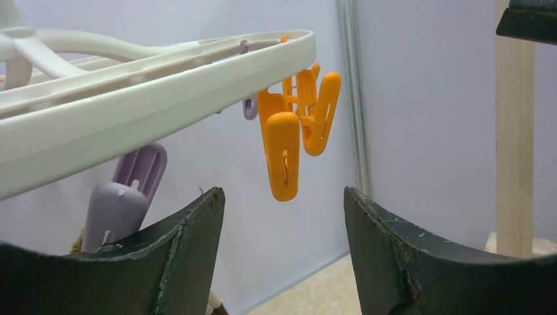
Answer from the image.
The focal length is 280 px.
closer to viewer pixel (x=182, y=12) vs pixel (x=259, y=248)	pixel (x=182, y=12)
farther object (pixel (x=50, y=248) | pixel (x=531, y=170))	pixel (x=50, y=248)
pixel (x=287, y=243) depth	67 cm
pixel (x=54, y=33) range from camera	22 cm
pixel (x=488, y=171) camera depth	54 cm
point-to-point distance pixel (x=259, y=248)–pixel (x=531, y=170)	52 cm
